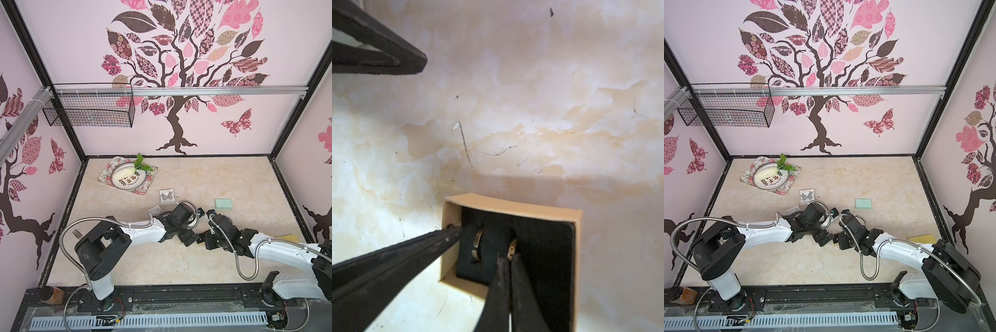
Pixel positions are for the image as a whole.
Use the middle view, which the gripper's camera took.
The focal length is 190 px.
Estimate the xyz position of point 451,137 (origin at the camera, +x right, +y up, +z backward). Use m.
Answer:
(-0.036, 0.021, -0.147)

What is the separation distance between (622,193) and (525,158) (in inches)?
2.53

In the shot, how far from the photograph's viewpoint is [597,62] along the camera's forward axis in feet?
0.39

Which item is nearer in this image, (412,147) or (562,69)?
(562,69)

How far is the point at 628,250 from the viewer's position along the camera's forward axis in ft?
0.35

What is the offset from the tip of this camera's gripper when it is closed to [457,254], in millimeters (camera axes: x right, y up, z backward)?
(-33, -4, -24)

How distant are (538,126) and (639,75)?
0.07 m

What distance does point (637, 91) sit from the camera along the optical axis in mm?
109

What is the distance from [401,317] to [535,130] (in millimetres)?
165

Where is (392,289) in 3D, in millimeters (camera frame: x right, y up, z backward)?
(-39, -43, -74)

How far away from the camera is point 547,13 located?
5.09 inches

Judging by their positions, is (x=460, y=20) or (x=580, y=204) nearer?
(x=580, y=204)

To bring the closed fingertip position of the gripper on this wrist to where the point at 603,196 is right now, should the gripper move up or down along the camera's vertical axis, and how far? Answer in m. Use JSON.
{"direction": "up", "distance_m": 0.030}

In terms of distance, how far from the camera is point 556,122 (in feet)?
0.41

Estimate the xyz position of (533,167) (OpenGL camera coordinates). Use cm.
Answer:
(2.4, -0.1, -12.7)

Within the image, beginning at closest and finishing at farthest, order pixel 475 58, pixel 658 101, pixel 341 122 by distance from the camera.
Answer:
pixel 658 101 → pixel 475 58 → pixel 341 122

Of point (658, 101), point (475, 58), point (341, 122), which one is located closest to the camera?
point (658, 101)

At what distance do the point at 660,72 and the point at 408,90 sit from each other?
7.26 inches

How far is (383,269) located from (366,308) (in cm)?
1.1

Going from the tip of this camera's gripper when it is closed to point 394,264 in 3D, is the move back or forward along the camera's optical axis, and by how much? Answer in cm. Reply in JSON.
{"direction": "back", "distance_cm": 1.9}

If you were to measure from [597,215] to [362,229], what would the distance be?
0.18m

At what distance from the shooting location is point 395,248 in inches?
4.03

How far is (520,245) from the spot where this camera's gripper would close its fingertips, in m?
0.01

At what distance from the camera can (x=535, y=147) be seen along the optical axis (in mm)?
127

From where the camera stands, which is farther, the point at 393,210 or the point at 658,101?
the point at 393,210

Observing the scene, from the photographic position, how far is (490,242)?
4.42 inches

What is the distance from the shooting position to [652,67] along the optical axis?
10.8cm
